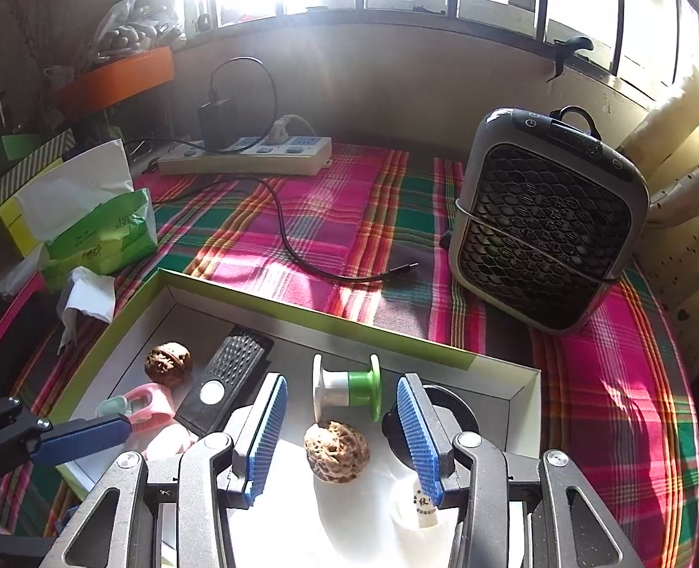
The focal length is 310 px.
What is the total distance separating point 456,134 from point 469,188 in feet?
1.05

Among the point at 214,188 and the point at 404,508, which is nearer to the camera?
the point at 404,508

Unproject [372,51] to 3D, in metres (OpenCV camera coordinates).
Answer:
(0.038, -0.353, 0.368)

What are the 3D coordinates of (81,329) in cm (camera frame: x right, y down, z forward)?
(-22.2, 3.3, 18.0)

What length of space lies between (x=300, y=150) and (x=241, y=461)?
0.34m

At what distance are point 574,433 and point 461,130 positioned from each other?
431 millimetres

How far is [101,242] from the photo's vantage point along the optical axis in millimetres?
204

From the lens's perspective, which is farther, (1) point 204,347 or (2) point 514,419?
(1) point 204,347

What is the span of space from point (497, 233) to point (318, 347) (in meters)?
0.13

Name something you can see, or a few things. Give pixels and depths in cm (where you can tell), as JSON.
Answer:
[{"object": "grey fan heater", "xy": [546, 239], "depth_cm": 14.7}, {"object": "power strip", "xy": [246, 156], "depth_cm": 34.0}, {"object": "loose black cable", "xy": [306, 266]}]

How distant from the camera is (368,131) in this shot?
45.5cm

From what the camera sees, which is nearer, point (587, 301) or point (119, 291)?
point (587, 301)

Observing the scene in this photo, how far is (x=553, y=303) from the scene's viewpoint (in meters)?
0.16

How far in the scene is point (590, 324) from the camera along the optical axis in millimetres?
195

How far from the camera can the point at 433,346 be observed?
14.1cm

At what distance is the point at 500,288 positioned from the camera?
18.2 centimetres

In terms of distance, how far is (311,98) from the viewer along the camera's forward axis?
0.44 metres

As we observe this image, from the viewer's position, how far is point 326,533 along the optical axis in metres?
0.11
